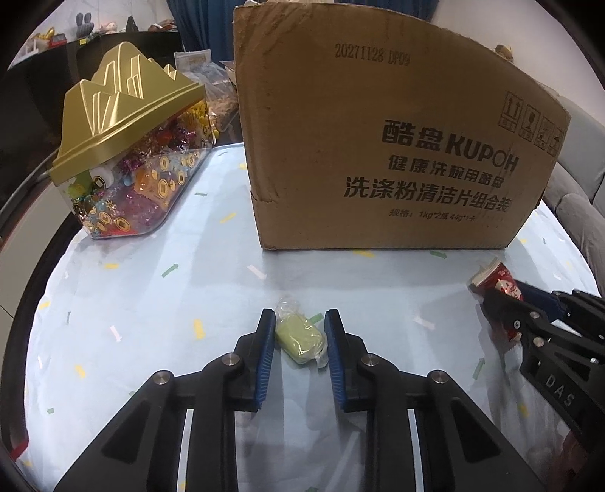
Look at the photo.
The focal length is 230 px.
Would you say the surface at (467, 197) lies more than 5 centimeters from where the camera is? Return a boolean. true
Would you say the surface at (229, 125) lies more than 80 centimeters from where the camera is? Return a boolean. false
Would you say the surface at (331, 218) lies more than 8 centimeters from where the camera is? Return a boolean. true
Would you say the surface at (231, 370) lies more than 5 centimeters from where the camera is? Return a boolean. true
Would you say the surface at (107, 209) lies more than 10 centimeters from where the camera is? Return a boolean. true
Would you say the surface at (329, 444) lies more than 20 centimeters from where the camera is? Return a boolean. false
